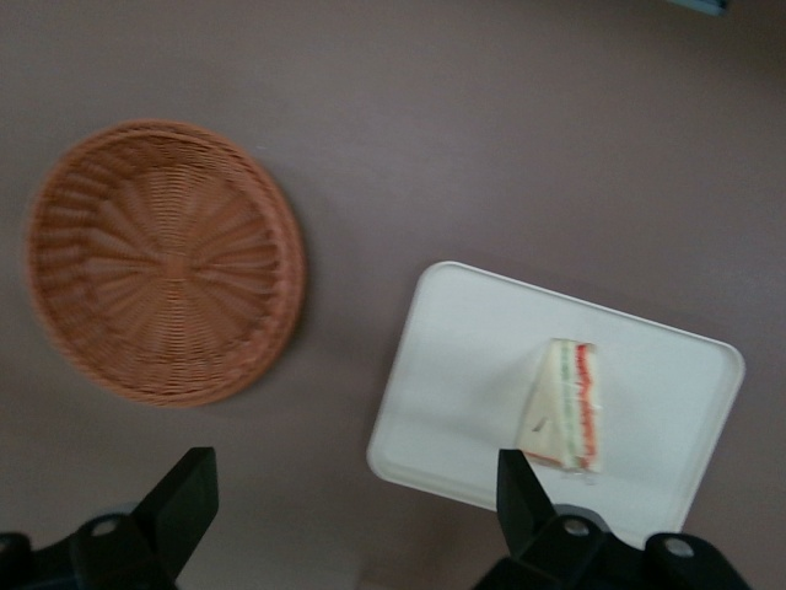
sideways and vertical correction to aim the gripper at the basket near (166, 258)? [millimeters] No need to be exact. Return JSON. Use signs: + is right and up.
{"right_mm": -239, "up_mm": 39}

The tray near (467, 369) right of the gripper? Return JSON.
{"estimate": true}

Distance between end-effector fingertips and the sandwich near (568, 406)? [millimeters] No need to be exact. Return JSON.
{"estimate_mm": 435}

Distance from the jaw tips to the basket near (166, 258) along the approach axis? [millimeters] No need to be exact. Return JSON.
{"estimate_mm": 371}

